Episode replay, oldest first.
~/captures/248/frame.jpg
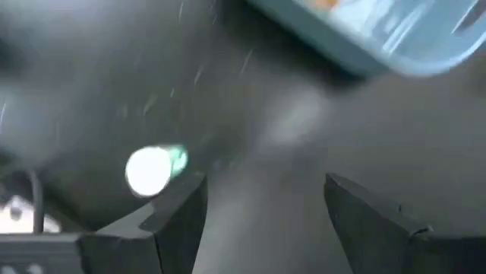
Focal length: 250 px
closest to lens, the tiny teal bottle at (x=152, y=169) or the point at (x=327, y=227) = The tiny teal bottle at (x=152, y=169)
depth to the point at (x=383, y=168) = 217 mm
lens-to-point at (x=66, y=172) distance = 228 mm
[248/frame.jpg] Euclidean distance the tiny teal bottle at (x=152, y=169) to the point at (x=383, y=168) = 193 mm
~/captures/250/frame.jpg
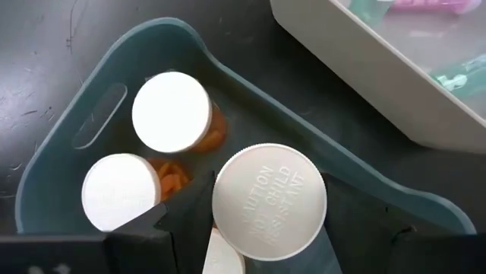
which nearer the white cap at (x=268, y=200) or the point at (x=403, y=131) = The white cap at (x=268, y=200)
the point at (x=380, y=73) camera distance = 136 mm
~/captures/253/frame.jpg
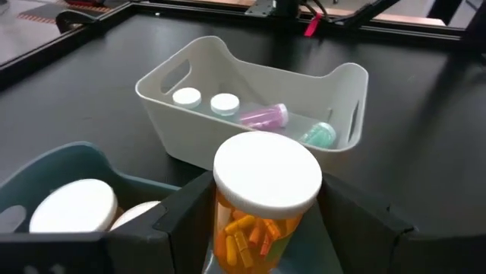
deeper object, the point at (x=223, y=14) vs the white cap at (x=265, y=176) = The point at (x=223, y=14)
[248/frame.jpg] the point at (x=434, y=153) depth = 215 mm
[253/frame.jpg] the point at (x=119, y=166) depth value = 256 mm
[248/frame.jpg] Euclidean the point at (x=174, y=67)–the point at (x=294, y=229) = 181 mm
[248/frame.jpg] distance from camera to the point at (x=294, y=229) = 224 mm
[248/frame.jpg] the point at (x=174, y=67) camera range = 217 mm
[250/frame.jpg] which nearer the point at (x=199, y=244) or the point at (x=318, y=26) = The point at (x=199, y=244)
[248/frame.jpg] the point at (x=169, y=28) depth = 214 mm
